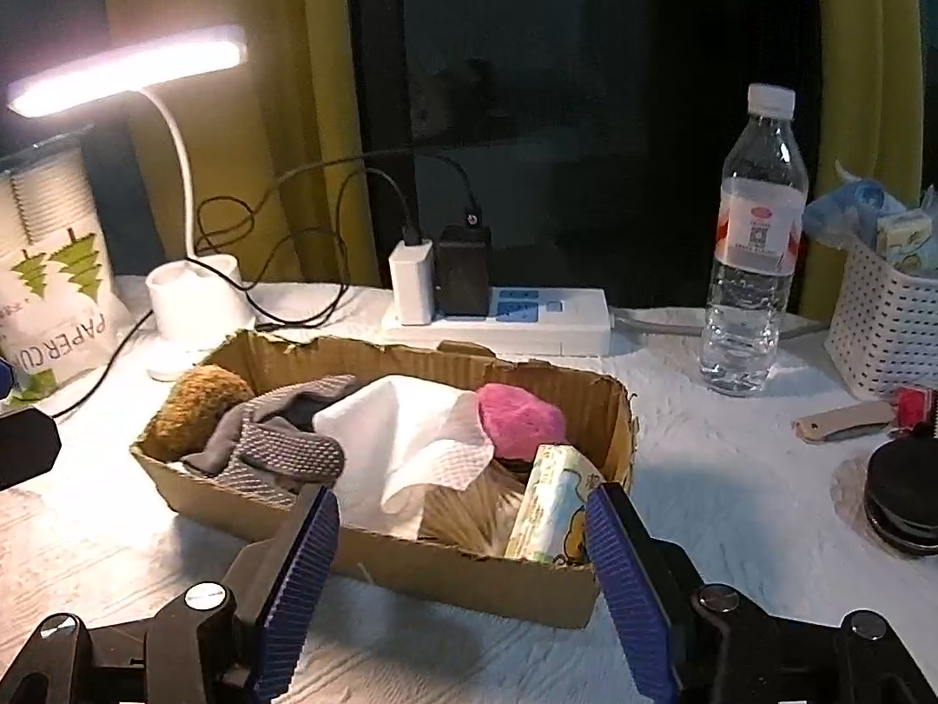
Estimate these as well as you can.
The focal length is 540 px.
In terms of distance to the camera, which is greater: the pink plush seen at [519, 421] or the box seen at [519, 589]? pink plush
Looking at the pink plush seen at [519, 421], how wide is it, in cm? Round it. 4
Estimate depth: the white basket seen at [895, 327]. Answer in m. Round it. 0.30
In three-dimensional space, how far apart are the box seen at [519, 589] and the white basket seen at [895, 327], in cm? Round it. 34
